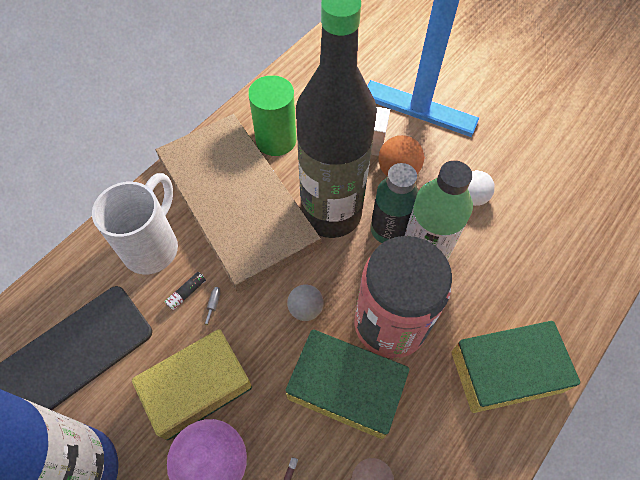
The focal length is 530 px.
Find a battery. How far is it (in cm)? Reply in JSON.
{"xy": [185, 291], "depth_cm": 59.6}
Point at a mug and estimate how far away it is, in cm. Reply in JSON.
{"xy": [131, 214], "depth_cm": 61.6}
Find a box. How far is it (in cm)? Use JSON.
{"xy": [238, 202], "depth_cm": 63.7}
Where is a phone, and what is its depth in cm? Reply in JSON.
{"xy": [75, 350], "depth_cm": 57.0}
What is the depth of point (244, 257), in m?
0.603
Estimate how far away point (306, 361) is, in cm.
53.5
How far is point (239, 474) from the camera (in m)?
0.478
